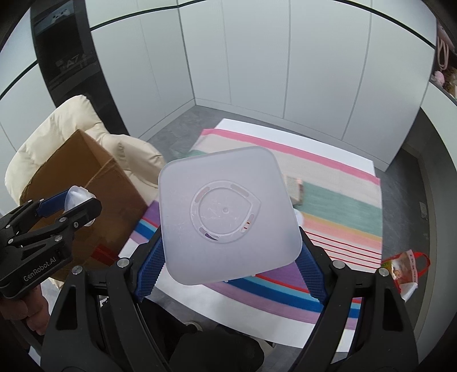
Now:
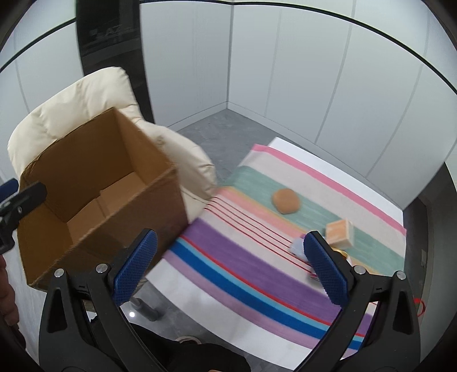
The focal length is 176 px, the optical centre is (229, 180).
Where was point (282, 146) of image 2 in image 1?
[229, 125]
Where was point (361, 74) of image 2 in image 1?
[310, 40]
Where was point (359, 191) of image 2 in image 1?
[313, 149]
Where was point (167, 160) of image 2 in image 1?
[110, 155]
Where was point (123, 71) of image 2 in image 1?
[84, 97]
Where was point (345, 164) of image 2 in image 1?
[317, 132]
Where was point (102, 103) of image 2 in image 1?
[74, 128]
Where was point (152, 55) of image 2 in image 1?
[112, 74]
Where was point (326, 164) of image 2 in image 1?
[274, 131]
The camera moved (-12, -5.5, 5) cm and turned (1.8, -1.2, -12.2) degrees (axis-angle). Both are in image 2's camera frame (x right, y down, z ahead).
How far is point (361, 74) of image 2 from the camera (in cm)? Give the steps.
In image 1: (310, 40)
Lens distortion: too large to triangulate
Depth ≈ 65.3 cm
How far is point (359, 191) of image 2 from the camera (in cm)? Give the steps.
In image 1: (313, 149)
Lens distortion: too large to triangulate
Depth ≈ 42.6 cm
